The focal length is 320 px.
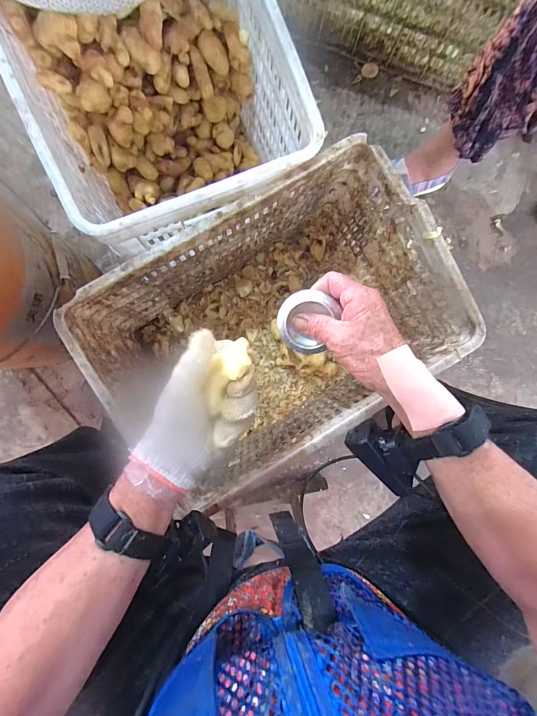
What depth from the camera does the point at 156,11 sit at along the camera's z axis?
19.90 inches

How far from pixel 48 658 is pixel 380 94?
1.057 metres

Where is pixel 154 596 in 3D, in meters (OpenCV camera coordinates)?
(-0.114, 0.239, 0.318)

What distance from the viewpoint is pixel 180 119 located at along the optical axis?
603mm

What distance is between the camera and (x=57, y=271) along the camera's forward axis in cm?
50.0

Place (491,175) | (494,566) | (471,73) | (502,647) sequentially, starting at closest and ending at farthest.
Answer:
(494,566) < (502,647) < (471,73) < (491,175)

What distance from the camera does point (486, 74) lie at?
45.4cm

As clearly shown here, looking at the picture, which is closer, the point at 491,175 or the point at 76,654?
the point at 76,654

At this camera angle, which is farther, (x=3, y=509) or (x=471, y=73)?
(x=471, y=73)

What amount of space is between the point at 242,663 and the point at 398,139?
3.104ft

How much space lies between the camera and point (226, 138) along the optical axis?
0.660 m

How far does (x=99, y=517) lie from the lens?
0.260 m

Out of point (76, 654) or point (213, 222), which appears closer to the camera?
point (76, 654)

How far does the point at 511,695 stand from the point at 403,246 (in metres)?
0.517

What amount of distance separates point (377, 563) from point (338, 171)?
0.552 m

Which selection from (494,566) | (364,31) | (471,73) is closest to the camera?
(494,566)

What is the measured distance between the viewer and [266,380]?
0.629 metres

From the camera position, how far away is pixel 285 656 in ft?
0.700

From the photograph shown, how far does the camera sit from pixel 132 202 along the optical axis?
0.647m

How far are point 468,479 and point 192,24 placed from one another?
76.6cm

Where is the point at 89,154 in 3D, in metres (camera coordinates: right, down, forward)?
(-0.329, -0.374, 0.583)

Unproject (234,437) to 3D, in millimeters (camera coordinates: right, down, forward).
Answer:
(-31, 71, 286)

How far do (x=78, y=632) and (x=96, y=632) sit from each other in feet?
0.055
